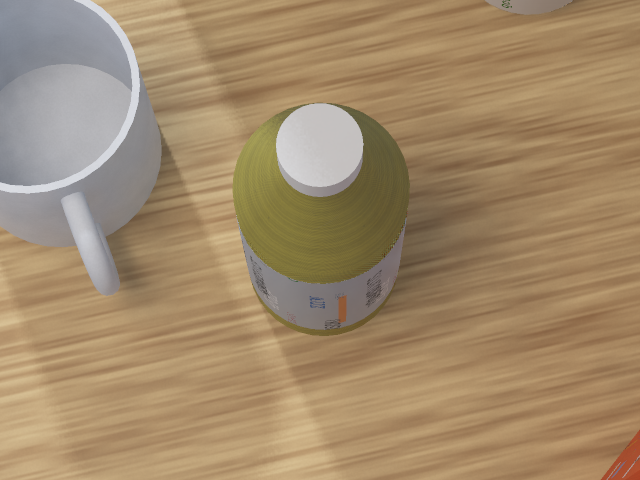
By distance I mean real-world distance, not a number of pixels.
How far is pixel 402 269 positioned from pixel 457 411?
6.7cm

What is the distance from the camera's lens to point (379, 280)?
0.701m

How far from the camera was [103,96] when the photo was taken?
31.16 inches

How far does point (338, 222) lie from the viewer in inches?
24.81

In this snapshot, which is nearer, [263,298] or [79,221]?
[79,221]

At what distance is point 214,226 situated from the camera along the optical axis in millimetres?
781

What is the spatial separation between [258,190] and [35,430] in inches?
7.34

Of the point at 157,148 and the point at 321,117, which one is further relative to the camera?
the point at 157,148

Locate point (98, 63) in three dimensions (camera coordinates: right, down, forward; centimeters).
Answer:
(-9.9, -7.9, 78.5)

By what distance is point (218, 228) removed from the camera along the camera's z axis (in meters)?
0.780

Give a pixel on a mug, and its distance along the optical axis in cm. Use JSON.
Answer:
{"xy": [71, 128], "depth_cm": 78.8}

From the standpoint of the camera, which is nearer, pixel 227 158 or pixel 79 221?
pixel 79 221

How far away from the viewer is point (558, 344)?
766mm

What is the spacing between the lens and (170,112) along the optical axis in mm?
794

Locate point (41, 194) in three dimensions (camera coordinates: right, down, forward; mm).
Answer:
(-110, -18, 695)

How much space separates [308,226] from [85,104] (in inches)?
7.76

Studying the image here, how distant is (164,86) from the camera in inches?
31.36

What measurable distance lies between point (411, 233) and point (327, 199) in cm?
16.3
